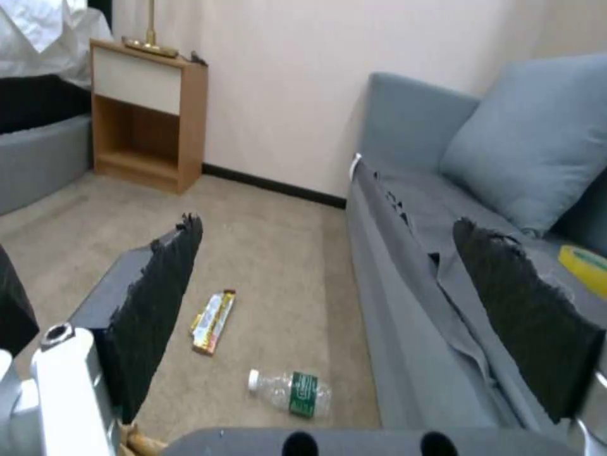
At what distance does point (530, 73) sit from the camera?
1.101 m

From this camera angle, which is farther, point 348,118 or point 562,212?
point 348,118

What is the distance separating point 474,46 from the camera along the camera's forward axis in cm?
149.9

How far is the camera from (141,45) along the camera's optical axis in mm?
1289

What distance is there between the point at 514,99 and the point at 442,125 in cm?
34.7

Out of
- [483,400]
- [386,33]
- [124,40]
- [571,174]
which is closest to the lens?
[483,400]

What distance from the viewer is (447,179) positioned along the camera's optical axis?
1332mm

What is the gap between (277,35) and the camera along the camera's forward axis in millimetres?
1532

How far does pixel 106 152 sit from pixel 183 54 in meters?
0.527

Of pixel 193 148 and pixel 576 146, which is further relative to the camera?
pixel 193 148

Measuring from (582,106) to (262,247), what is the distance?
105.8 cm

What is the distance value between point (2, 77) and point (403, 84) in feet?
4.898

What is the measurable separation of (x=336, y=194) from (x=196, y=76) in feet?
2.756

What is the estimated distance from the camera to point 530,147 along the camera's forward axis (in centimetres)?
95.5

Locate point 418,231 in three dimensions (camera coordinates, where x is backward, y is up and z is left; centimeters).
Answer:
(-67.7, -0.4, -25.0)

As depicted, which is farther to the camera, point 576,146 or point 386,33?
point 386,33

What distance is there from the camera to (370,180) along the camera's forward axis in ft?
3.418

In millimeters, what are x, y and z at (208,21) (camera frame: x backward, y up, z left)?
(-1529, 778, 479)

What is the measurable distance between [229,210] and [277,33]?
708 mm

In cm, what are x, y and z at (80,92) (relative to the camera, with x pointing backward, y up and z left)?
(-130.6, 43.9, 96.0)

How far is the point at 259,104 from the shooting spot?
5.306 ft

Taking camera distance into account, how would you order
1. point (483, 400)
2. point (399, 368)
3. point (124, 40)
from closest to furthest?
point (483, 400), point (399, 368), point (124, 40)

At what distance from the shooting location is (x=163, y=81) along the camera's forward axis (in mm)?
1282
